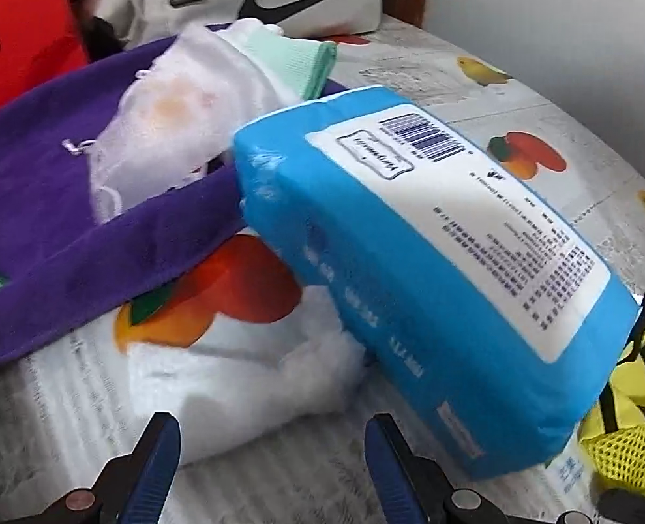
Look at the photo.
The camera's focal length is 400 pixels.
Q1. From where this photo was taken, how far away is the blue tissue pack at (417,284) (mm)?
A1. Depth: 112 mm.

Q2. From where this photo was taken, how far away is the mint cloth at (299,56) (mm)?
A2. Depth: 214 mm.

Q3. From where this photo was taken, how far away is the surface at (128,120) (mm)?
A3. Depth: 201 mm.

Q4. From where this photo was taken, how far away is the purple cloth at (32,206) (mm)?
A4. Depth: 192 mm.

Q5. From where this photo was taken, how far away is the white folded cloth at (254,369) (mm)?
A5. Depth: 142 mm.

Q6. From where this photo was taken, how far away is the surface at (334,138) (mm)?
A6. Depth: 147 mm.

